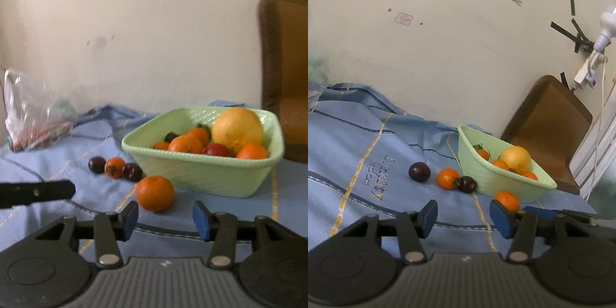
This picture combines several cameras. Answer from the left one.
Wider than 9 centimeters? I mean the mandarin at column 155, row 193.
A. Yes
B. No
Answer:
B. No
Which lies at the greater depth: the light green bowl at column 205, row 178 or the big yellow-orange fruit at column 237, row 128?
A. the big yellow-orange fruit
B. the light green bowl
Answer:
A. the big yellow-orange fruit
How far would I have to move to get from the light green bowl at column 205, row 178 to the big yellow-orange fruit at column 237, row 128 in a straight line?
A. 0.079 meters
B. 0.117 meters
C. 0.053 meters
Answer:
A. 0.079 meters
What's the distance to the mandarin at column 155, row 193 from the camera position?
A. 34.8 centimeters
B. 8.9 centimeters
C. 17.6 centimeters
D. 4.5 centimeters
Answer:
C. 17.6 centimeters
